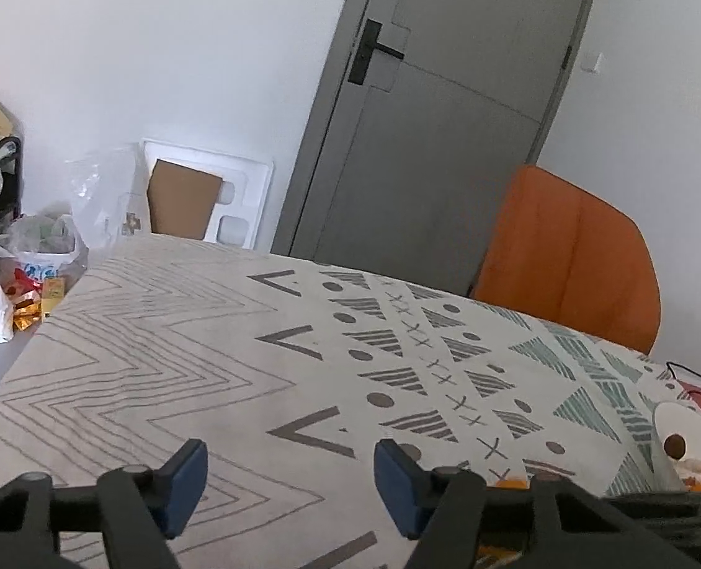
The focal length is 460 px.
is the camera less than 200 inches away from pixel x=399, y=186
Reply YES or NO. Answer: YES
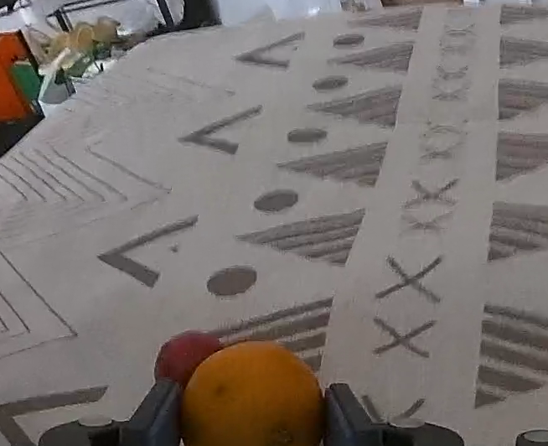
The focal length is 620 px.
is the camera less than 22 inches away from pixel x=26, y=202
Reply YES or NO. Answer: YES
